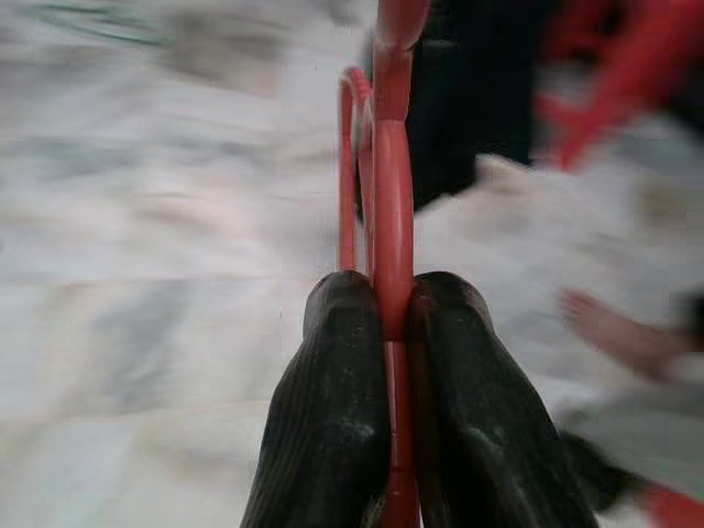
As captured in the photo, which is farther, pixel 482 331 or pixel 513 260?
pixel 513 260

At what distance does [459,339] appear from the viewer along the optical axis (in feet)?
0.218

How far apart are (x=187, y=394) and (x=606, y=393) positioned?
2.540ft

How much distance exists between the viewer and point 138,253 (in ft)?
2.816

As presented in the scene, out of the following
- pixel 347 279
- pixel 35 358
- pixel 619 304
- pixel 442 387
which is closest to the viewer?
pixel 442 387

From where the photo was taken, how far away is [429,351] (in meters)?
0.068

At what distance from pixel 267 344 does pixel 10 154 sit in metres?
0.682

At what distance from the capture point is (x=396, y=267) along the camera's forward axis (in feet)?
0.292

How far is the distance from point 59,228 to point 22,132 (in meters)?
0.267

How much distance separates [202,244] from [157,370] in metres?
0.249

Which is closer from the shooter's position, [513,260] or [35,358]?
[35,358]

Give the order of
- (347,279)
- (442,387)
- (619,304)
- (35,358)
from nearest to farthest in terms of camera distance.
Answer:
(442,387)
(347,279)
(35,358)
(619,304)

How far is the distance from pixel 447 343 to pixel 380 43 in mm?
55

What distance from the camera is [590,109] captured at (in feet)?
3.230

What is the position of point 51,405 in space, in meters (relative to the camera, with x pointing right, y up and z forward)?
(-0.519, -0.241, 0.752)

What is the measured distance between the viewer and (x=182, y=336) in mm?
806

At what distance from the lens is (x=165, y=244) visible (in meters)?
0.871

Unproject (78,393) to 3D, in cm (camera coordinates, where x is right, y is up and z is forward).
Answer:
(-47.8, -22.3, 76.1)

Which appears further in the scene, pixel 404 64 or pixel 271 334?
pixel 271 334

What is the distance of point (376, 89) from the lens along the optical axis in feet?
0.303

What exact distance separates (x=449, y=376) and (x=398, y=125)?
58mm

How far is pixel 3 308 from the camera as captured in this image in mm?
801

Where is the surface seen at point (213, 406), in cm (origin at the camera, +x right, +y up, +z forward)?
(-24.5, -24.5, 76.3)
